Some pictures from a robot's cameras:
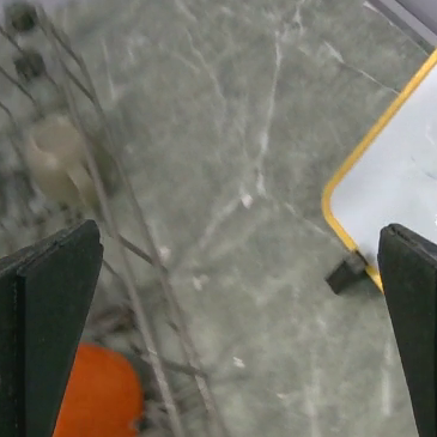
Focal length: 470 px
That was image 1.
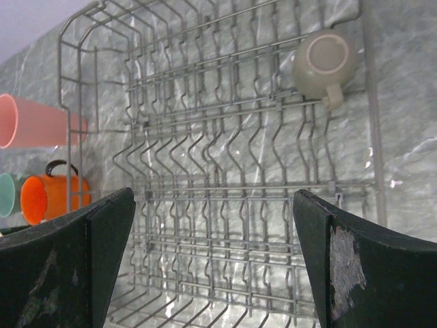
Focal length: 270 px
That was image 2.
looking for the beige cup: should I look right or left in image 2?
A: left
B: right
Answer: B
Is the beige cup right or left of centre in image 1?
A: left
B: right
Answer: A
